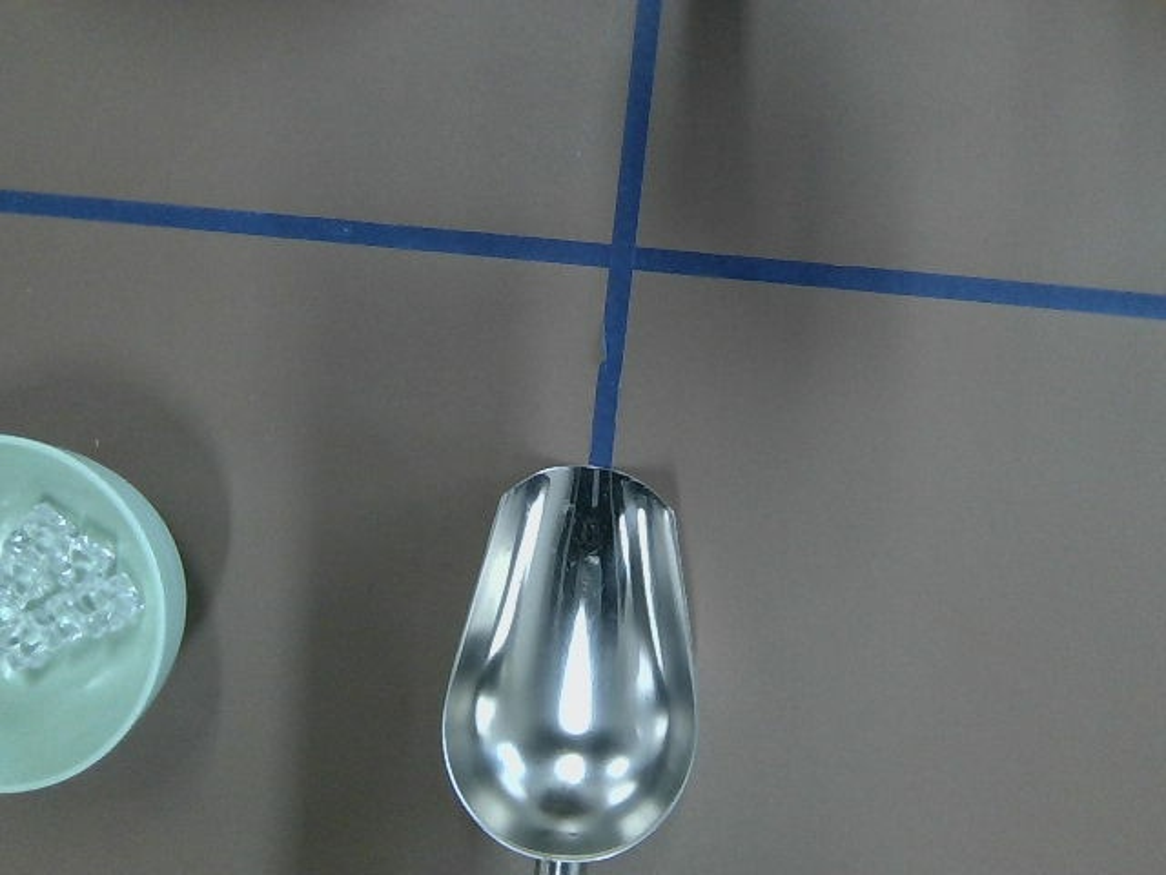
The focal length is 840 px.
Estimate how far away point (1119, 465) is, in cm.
35.1
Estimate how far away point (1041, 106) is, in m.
0.347
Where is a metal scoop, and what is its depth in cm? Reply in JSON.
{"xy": [569, 720], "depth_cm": 33.5}
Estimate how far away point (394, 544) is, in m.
0.366
